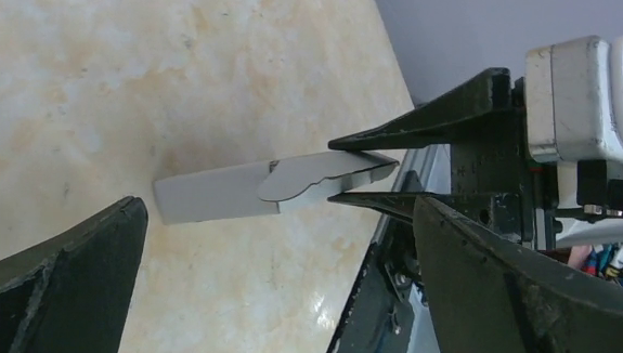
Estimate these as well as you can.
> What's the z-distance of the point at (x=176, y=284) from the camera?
26.3 cm
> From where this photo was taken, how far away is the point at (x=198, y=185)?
24.8 cm
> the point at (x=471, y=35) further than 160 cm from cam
No
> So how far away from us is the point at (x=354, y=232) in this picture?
47.8 cm
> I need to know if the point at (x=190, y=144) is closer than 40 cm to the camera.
Yes
